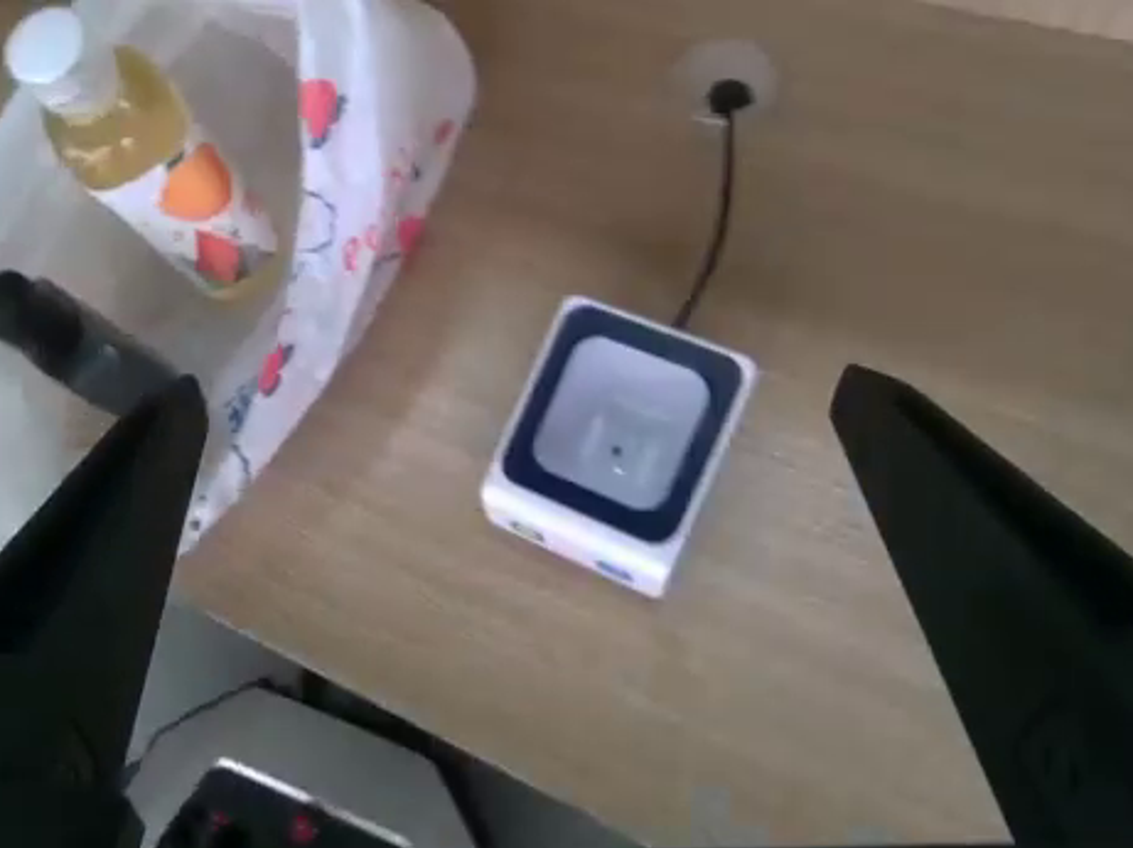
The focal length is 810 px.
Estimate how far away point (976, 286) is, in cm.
41.2
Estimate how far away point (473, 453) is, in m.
0.436
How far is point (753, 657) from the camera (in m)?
0.379
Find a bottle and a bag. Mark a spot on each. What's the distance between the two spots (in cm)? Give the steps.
Bottle: pixel (136, 148), depth ~ 36.9 cm
Bag: pixel (325, 84), depth ~ 38.1 cm
Offset in the image plane ~ 9.2 cm
Depth offset = 38.1 - 36.9 = 1.2 cm
Distance = sqrt(offset in the image plane**2 + depth offset**2) = sqrt(9.2**2 + 1.2**2) = 9.3 cm
